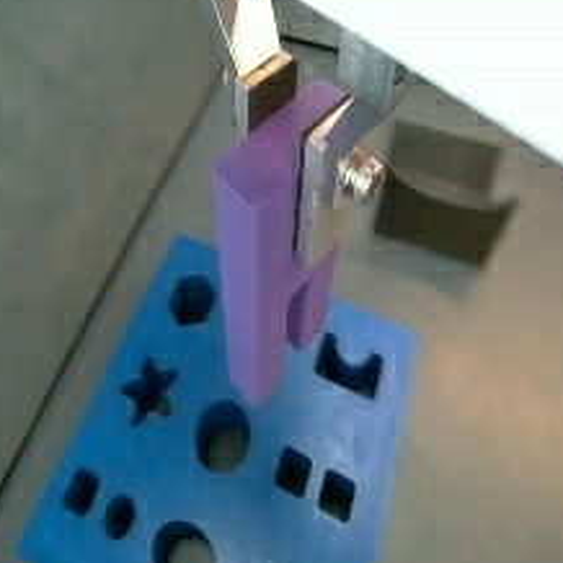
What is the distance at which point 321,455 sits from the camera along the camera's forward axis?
29.1 cm

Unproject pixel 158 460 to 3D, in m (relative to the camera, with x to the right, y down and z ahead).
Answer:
(-0.089, 0.098, 0.288)

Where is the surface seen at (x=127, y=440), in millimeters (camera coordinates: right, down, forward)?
(-115, 89, 294)

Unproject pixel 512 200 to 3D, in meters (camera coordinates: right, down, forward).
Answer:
(0.203, -0.053, 0.363)

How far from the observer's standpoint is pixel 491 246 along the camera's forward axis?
401mm

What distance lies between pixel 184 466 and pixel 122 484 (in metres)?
0.045

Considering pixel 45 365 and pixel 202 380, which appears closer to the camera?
pixel 202 380

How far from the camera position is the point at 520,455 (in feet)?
1.115

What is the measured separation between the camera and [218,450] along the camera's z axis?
13.29 inches

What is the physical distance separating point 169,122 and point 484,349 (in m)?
0.396

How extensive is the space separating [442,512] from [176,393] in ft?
0.726

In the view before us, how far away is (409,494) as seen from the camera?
326mm

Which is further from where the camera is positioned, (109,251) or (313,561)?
(109,251)

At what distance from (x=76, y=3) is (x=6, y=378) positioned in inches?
10.76

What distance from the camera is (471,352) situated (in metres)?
0.382

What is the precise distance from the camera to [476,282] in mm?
416

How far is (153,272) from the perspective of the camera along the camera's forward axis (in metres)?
0.422

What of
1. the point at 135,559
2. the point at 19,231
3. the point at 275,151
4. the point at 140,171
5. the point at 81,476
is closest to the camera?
the point at 275,151

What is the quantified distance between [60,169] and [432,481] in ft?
1.281

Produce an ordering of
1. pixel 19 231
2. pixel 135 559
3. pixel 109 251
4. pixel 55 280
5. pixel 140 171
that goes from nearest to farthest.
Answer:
pixel 135 559
pixel 19 231
pixel 55 280
pixel 109 251
pixel 140 171

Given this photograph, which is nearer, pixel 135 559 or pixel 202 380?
pixel 135 559

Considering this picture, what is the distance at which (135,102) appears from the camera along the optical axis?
44.9 cm

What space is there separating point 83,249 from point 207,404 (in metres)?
0.188
